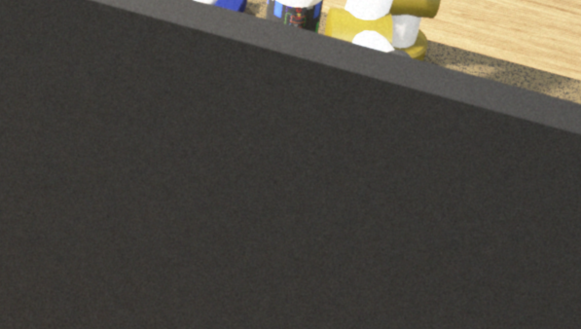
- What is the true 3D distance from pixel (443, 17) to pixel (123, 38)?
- 210.6 cm.
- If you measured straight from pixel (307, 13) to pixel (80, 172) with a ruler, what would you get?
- 61.9 cm.
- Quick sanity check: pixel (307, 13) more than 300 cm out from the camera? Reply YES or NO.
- NO.
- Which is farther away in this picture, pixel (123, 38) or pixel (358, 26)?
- Pixel (358, 26).
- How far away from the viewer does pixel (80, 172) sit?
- 47.8 cm.
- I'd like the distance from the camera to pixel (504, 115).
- 36.5 cm.
